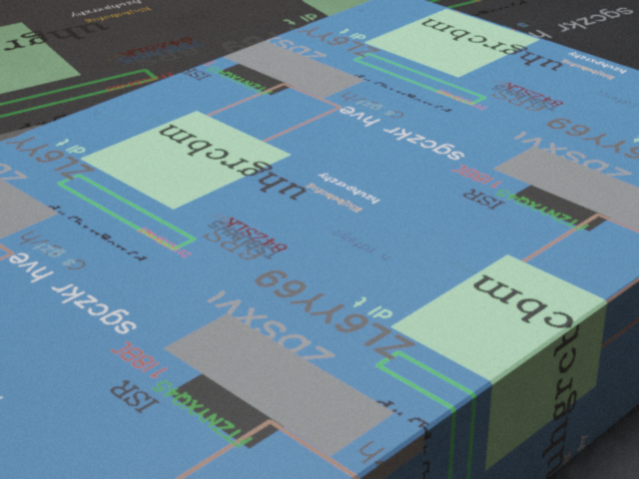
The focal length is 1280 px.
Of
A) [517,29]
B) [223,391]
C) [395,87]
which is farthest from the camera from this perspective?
[517,29]

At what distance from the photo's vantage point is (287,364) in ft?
1.05

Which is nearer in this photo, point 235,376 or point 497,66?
point 235,376

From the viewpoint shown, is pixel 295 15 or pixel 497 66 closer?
pixel 497 66

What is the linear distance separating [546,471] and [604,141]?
0.12 metres

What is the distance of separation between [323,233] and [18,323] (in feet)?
0.30

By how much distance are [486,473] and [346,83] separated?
0.18 m

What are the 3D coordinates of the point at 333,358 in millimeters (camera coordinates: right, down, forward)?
(4, 30, 321)

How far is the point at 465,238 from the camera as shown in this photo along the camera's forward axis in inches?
14.60

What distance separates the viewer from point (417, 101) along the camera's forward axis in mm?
450

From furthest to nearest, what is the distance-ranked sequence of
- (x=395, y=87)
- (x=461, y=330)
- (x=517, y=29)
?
1. (x=517, y=29)
2. (x=395, y=87)
3. (x=461, y=330)

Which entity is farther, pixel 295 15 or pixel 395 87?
pixel 295 15

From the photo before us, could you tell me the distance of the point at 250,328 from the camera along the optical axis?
33.2 centimetres

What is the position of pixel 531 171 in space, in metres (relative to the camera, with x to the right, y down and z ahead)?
(0.067, -0.022, 0.405)

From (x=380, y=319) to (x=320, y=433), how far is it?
0.159 ft

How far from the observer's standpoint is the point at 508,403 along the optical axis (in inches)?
12.73

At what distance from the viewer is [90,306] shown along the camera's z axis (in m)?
0.34

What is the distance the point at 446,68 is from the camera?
1.555 feet

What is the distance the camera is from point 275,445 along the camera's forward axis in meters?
0.29

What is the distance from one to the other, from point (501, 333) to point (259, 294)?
0.216 feet

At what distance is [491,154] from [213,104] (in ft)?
0.33

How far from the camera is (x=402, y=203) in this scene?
388mm

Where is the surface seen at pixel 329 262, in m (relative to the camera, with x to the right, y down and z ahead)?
(0.003, 0.007, 0.359)
